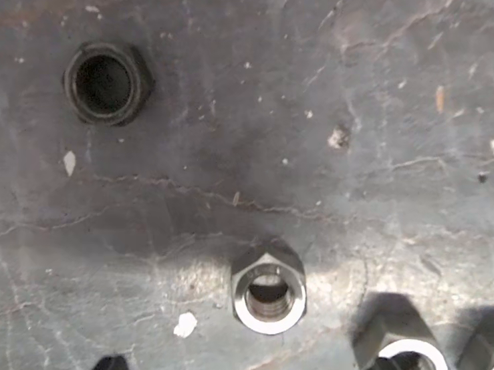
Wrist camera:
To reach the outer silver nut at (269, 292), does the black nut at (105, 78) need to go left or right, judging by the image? right
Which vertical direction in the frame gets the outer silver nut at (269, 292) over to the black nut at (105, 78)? up
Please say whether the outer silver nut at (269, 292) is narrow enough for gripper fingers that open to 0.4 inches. nope
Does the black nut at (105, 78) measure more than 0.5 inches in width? yep
